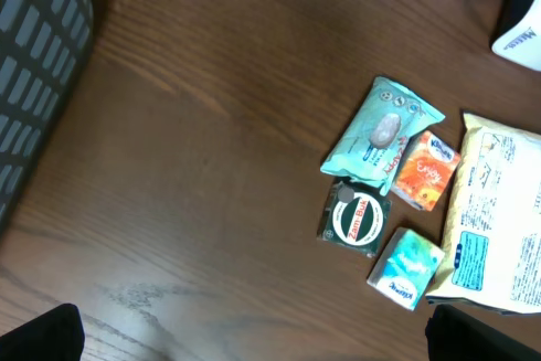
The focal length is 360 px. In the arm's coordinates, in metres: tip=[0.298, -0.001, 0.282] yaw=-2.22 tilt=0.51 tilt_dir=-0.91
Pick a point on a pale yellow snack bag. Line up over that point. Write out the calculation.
Pale yellow snack bag: at (508, 215)
Where the gripper would land: (211, 239)
Gap right in the picture ~ 0.314 m
Gap up in the picture ~ 0.030 m
Picture right, in the arm's axes = (cos(yaw), sin(yaw)) = (cos(-2.22), sin(-2.22)) = (-0.605, -0.797)
Picture up, in the arm's axes = (-sin(yaw), cos(yaw)) = (0.797, -0.605)
Move = gap right * picture right + gap up * picture up = 0.314 * (-0.605, -0.797) + 0.030 * (0.797, -0.605) = (-0.166, -0.268) m
Goal = tip + move = (0.298, -0.001) + (-0.166, -0.268) = (0.132, -0.269) m
Length of the move = sqrt((-0.166)**2 + (-0.268)**2) = 0.315 m
Lined up before the move (within 0.02 m)? 0.315 >= 0.02, so no
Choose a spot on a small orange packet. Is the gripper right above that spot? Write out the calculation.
Small orange packet: at (430, 165)
Where the gripper would land: (211, 239)
Gap right in the picture ~ 0.228 m
Gap up in the picture ~ 0.082 m
Picture right, in the arm's axes = (cos(yaw), sin(yaw)) = (cos(-2.22), sin(-2.22)) = (-0.605, -0.797)
Picture up, in the arm's axes = (-sin(yaw), cos(yaw)) = (0.797, -0.605)
Move = gap right * picture right + gap up * picture up = 0.228 * (-0.605, -0.797) + 0.082 * (0.797, -0.605) = (-0.073, -0.231) m
Goal = tip + move = (0.298, -0.001) + (-0.073, -0.231) = (0.225, -0.232) m
Length of the move = sqrt((-0.073)**2 + (-0.231)**2) = 0.242 m
Lined up (within 0.02 m)? 0.242 >= 0.02, so no
